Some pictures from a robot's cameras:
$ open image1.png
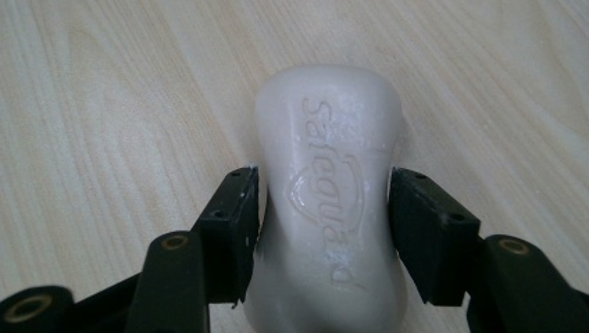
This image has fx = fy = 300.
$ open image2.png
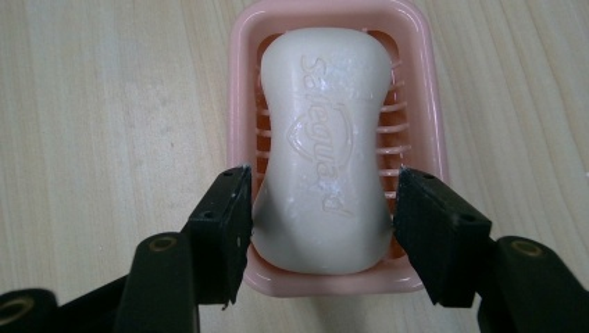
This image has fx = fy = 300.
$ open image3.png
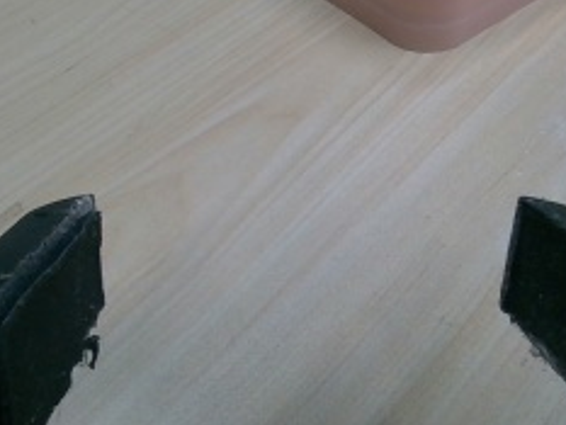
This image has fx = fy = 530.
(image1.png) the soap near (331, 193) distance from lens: 81 mm
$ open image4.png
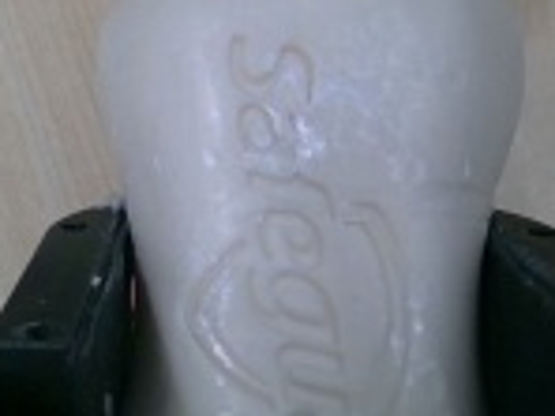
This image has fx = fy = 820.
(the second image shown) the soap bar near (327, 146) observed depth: 107 mm
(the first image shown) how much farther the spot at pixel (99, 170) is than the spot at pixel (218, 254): 51 mm
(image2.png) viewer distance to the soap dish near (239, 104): 117 mm
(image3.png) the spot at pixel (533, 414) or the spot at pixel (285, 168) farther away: the spot at pixel (285, 168)
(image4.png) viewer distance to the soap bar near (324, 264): 76 mm
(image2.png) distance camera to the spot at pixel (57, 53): 160 mm
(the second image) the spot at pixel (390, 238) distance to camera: 94 mm
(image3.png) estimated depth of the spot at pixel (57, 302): 78 mm
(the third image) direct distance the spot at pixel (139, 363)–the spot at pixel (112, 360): 9 mm
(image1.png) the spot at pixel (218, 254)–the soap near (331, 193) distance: 32 mm
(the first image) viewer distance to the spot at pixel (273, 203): 84 mm
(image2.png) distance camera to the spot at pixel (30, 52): 160 mm
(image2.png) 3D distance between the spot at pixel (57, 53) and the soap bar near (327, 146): 157 mm
